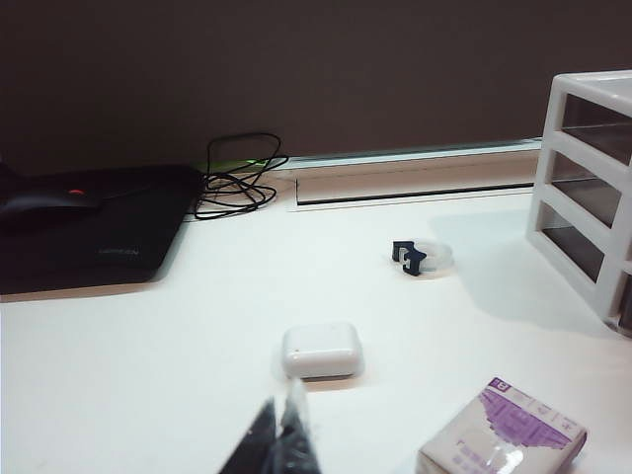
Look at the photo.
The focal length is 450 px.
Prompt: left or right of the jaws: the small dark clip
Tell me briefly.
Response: Right.

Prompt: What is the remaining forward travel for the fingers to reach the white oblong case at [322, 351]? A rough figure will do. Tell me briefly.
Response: About 166 millimeters.

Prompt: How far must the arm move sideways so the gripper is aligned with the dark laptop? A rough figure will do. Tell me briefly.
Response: About 242 millimeters to the left, I think.

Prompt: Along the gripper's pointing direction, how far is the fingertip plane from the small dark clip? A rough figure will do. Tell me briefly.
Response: 290 millimeters.

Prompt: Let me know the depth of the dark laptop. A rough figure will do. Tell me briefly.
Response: 474 millimeters, roughly.

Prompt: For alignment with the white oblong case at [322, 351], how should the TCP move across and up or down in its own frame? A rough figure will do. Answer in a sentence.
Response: The gripper should go 6 millimeters to the right and 137 millimeters down.

